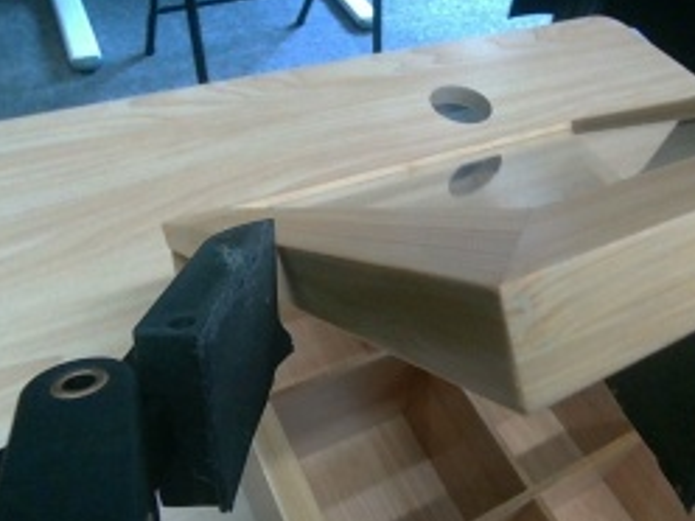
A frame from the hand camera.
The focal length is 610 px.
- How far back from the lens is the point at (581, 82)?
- 0.513 m
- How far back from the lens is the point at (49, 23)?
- 1.507 m
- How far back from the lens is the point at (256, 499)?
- 0.238 m
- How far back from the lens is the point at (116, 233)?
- 0.356 m
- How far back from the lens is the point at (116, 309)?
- 0.322 m
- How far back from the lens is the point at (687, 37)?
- 1.292 m
